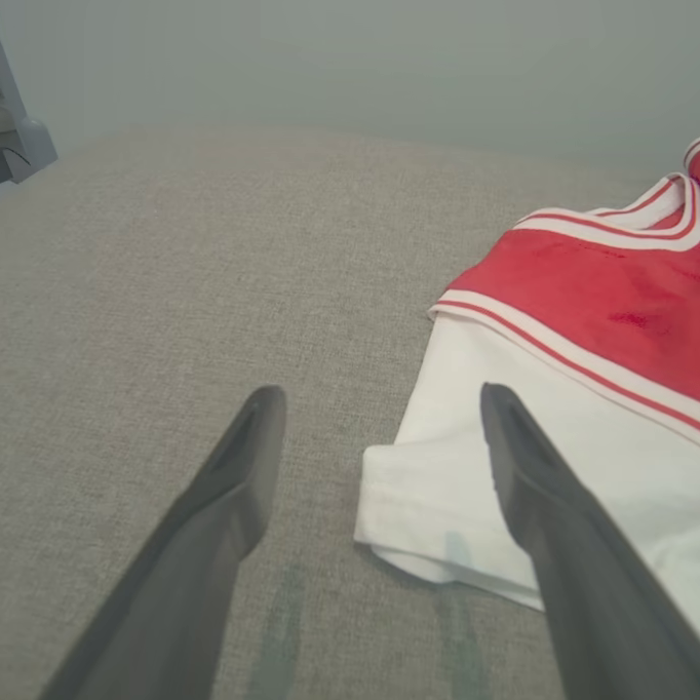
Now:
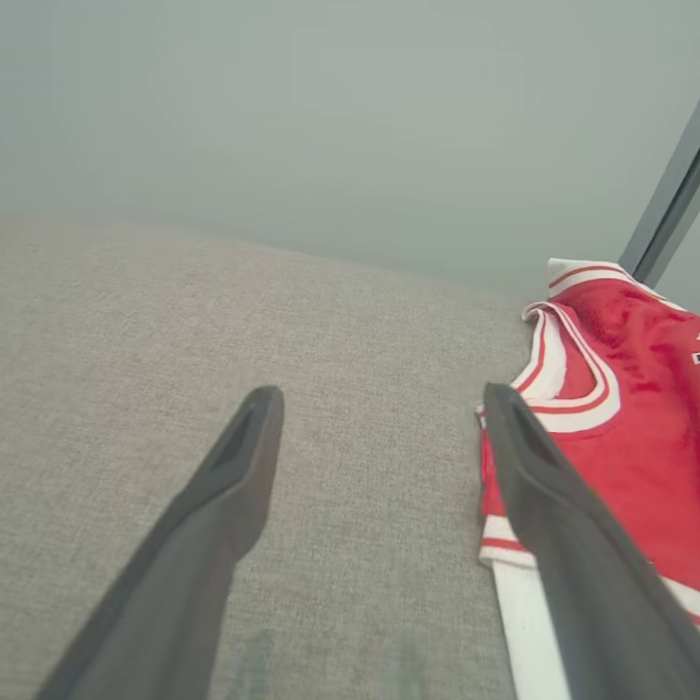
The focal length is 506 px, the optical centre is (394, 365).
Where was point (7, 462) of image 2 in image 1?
[227, 311]
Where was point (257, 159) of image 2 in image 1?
[357, 60]
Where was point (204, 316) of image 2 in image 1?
[354, 196]
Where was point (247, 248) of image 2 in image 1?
[373, 140]
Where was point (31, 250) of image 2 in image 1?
[185, 152]
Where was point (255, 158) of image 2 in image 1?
[355, 59]
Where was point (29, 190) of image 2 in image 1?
[143, 116]
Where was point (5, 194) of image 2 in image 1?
[123, 122]
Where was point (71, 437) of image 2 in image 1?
[272, 292]
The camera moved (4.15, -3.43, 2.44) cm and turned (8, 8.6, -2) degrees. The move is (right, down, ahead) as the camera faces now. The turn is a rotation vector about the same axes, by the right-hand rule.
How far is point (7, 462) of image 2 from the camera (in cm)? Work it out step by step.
In image 1: (227, 311)
Lens distortion: too large to triangulate
Depth ≈ 19.1 cm
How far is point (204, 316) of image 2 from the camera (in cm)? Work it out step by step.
In image 1: (354, 196)
Lens distortion: small
With the camera's turn undone = (354, 196) rotated by (-8, -8.6, 2) degrees = (284, 266)
Shift in x = 284 - 204 = 80 px
Pixels from centre = 284 - 394 = -110 px
Depth = (focal length · move right - pixels from centre · move ahead) / shift = (506 · 4.15 - (-110) · 2.44) / 80 = (2099.9 - (-268.4)) / 80 = 2368.3 / 80 = 29.6 cm
